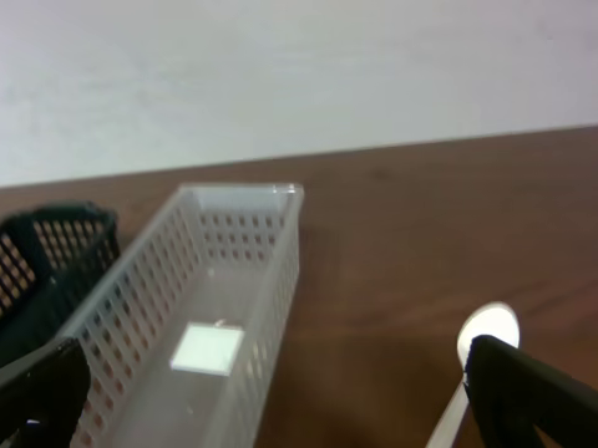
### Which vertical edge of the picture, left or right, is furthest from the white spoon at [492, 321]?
Left.

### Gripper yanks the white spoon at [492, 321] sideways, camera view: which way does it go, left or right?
Left.

